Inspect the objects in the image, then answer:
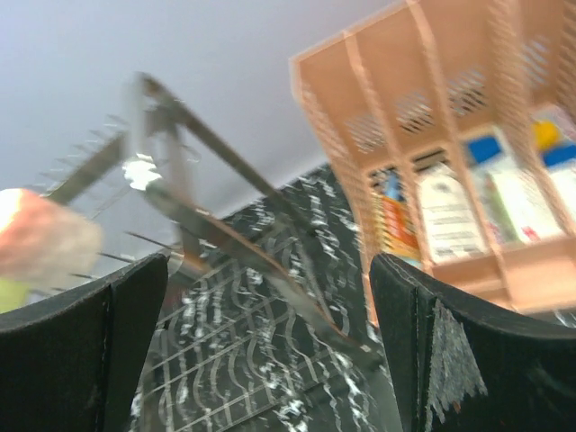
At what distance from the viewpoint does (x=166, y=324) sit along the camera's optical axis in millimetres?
752

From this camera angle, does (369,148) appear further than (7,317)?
Yes

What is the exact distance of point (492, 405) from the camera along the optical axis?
0.07 metres

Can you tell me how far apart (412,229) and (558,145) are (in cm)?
22.7

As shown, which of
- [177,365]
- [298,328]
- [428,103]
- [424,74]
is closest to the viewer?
[424,74]

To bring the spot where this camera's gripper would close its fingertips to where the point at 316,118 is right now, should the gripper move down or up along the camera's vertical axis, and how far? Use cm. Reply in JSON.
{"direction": "up", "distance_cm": 15.6}

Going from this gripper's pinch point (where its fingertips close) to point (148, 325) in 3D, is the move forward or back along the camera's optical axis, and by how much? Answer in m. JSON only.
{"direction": "back", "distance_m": 0.021}

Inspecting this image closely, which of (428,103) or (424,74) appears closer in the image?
(424,74)

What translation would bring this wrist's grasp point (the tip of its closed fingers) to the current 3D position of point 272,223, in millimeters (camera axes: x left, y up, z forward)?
(26, 8, 586)

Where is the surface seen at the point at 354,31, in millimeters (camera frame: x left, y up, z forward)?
(-85, 242, 455)

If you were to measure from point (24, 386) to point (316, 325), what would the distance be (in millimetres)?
351

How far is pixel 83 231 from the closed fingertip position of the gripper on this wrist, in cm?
30.0

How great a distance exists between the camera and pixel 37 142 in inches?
25.16

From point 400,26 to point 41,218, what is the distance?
46.7 cm

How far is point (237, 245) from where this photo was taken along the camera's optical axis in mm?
315

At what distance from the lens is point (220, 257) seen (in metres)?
0.77

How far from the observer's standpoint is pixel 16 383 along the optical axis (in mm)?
64

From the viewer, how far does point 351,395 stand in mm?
501

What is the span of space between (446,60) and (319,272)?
0.38 m

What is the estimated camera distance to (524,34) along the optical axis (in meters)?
0.45

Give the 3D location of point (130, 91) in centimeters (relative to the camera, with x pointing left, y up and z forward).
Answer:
(15.4, 12.5, 34.2)

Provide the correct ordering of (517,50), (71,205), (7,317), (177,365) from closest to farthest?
(7,317) → (517,50) → (71,205) → (177,365)

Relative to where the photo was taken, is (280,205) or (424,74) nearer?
(424,74)

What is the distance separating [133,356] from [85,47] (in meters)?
0.58

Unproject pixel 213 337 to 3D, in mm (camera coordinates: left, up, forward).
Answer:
(142, -226, 672)

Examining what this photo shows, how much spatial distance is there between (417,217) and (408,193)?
42 millimetres

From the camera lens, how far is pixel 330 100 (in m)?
0.53
